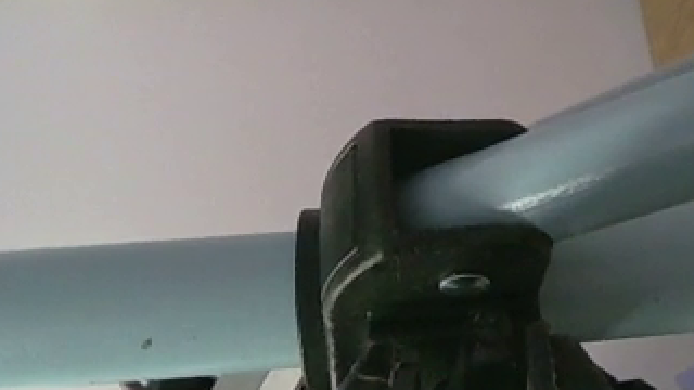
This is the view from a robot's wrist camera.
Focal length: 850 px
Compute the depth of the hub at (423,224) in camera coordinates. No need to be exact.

Approximately 0.09 m.

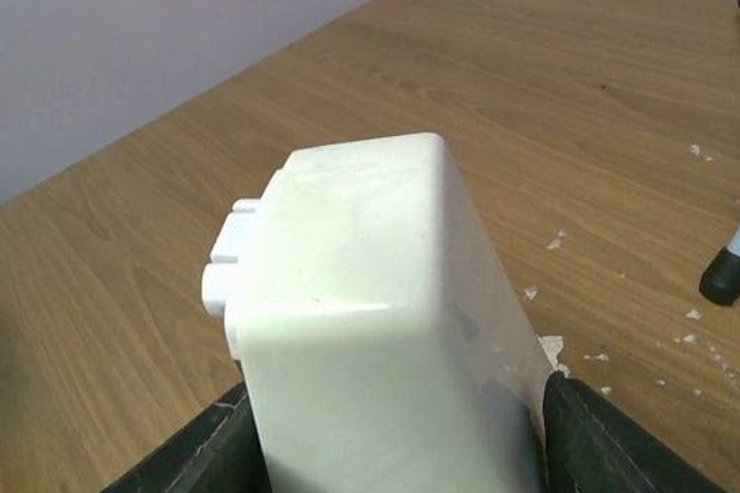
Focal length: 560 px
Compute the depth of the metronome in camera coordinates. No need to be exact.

Approximately 0.07 m.

